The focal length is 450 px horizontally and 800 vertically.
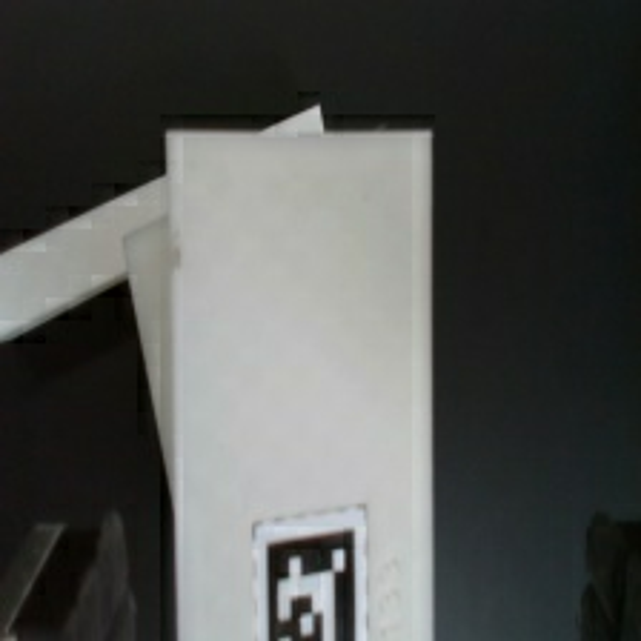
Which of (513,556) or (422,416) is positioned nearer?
(422,416)

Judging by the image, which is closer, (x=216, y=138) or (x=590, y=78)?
(x=216, y=138)

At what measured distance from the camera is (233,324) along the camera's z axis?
9.4 centimetres

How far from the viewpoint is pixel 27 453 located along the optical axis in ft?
0.775

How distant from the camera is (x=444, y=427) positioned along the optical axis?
28.3 cm

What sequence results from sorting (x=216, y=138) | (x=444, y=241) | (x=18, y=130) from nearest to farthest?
(x=216, y=138) < (x=18, y=130) < (x=444, y=241)

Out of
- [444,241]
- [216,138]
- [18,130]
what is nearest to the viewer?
[216,138]

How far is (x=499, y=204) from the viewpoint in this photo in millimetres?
287

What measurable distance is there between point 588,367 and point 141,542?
28.7cm

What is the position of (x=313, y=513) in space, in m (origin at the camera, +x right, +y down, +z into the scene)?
(-0.003, 0.025, 0.099)

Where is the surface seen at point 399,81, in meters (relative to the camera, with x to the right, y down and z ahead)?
(0.044, -0.079, 0.272)

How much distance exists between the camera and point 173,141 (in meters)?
0.091

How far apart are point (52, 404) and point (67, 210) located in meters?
0.058

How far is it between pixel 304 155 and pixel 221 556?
51 mm

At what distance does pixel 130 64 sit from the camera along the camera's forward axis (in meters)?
0.242

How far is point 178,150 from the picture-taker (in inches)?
3.57

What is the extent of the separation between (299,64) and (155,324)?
6.47 inches

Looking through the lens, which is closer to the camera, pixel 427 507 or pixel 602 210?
pixel 427 507

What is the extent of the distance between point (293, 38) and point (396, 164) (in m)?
0.177

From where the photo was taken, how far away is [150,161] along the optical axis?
24.4cm

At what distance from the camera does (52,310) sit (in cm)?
21.0

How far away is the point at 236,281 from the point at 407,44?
0.689ft

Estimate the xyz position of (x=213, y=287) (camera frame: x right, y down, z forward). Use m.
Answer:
(-0.023, -0.003, 0.093)
